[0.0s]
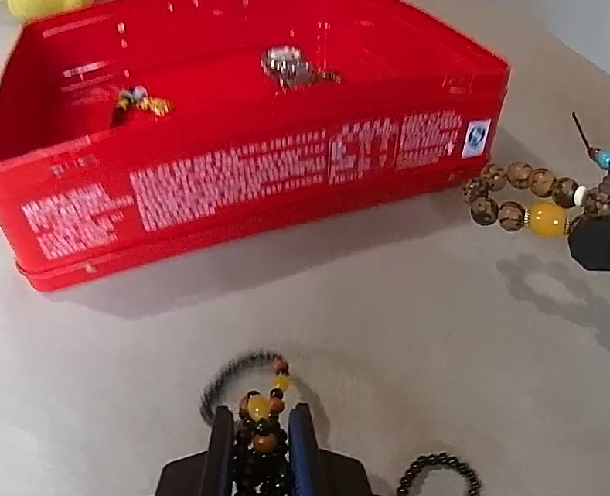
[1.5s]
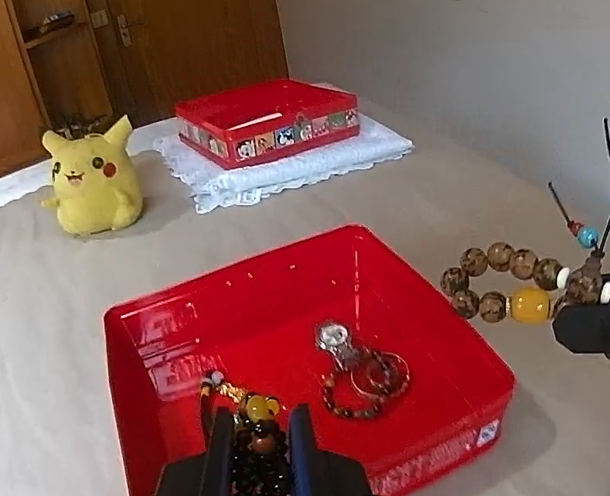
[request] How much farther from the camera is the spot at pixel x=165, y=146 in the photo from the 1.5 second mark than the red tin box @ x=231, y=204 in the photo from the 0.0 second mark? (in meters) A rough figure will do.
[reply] 0.65
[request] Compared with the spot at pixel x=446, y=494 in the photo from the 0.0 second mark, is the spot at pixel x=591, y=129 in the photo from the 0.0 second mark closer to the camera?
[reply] nope
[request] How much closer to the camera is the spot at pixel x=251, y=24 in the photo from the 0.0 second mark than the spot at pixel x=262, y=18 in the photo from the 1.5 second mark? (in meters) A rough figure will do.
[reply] 2.15
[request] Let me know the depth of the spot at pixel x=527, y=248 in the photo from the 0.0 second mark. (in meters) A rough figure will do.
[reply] 0.21
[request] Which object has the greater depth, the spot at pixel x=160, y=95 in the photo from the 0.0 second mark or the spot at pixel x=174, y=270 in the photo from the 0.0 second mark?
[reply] spot at pixel x=160, y=95 in the photo from the 0.0 second mark
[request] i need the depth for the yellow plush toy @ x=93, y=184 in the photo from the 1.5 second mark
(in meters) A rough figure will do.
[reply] 0.56
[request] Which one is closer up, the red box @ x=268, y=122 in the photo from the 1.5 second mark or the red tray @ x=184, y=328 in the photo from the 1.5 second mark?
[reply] red tray
